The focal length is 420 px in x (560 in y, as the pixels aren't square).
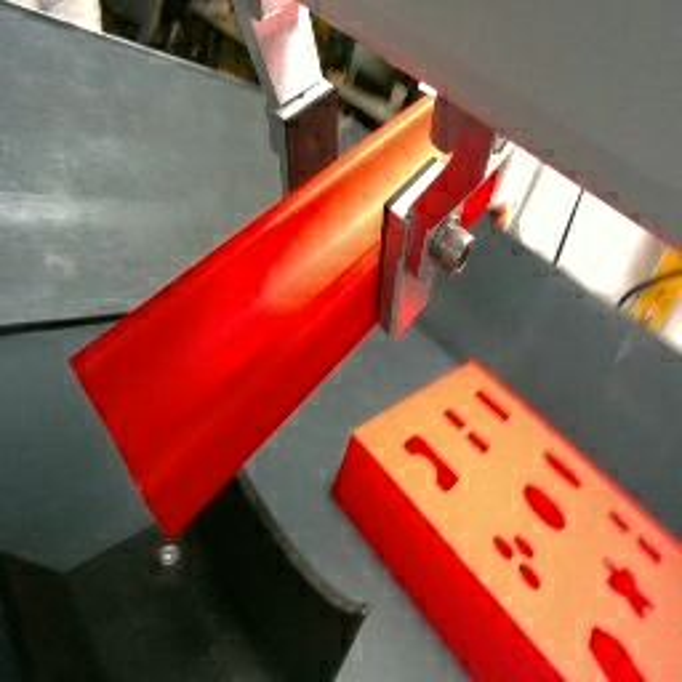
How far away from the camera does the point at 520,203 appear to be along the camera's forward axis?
23.44 inches

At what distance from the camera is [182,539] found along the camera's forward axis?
0.804 ft

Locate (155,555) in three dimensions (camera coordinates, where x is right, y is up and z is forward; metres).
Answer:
(-0.100, -0.091, 0.233)

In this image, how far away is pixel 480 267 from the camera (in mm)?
564

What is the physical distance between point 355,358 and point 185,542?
0.898 feet

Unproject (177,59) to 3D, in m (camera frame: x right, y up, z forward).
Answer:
(-0.173, 0.233, 0.455)

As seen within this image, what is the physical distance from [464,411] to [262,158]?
0.335 m

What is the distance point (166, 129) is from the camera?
427 millimetres

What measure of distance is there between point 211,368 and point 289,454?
9.91 inches

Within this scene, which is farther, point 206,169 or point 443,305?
point 443,305

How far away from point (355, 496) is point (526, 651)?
0.128 meters

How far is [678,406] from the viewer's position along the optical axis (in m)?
0.447

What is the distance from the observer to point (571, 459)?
0.402 metres

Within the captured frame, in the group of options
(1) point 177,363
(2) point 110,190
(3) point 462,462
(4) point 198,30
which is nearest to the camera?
(1) point 177,363

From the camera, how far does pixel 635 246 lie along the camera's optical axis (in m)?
0.538

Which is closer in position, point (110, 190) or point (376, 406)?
point (110, 190)

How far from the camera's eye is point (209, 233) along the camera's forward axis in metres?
0.443

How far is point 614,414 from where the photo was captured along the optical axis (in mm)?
478

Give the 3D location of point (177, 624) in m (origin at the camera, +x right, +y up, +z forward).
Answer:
(-0.081, -0.110, 0.213)

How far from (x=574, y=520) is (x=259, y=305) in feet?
1.099

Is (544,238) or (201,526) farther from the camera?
(544,238)

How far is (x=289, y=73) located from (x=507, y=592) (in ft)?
0.812

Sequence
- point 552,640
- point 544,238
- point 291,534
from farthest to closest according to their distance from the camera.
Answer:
point 544,238, point 291,534, point 552,640
